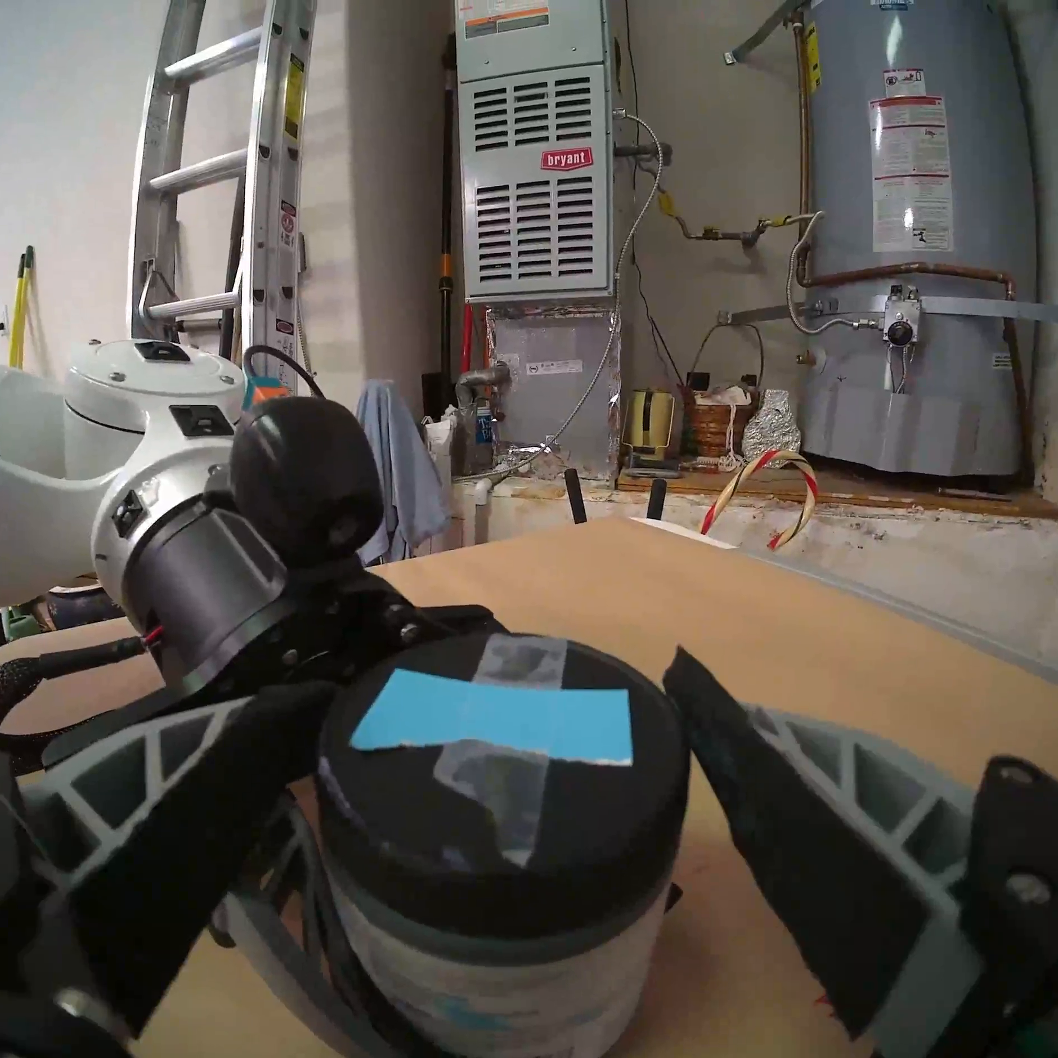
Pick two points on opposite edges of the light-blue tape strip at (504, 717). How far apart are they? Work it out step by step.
Actual size ~ 4.8 cm
Endpoints: (368, 709), (630, 725)
Size in pixels = sqrt((630 - 368)**2 + (725 - 709)**2) = 262 px
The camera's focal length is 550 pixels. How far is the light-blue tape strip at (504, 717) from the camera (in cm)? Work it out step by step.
Depth = focal length * actual size / size in pixels = 550 * 4.8 / 262 = 10.1 cm
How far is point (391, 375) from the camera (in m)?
1.555
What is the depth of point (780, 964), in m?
0.125
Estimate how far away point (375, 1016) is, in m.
0.093
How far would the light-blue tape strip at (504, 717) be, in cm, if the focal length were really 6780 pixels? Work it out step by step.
Depth = focal length * actual size / size in pixels = 6780 * 4.8 / 262 = 124.2 cm
